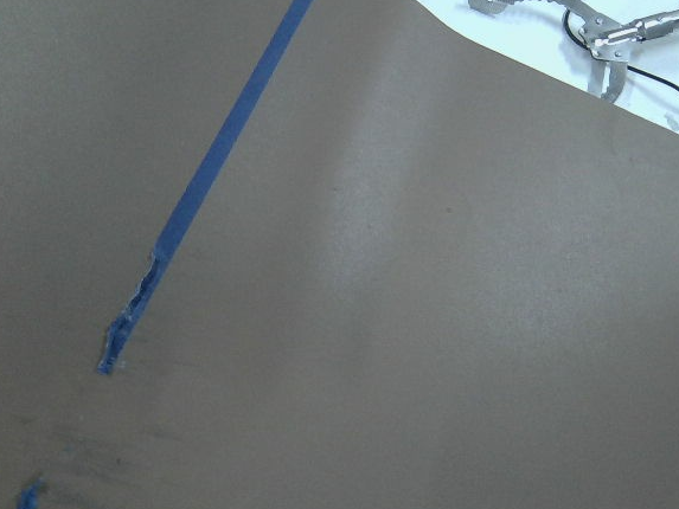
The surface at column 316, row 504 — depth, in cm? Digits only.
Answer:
23
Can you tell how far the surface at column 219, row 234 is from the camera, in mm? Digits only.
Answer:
265
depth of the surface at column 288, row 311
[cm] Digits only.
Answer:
26
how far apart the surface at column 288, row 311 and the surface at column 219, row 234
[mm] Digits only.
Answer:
50
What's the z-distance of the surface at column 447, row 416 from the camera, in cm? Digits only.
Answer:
25
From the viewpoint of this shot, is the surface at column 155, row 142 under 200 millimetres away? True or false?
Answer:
False
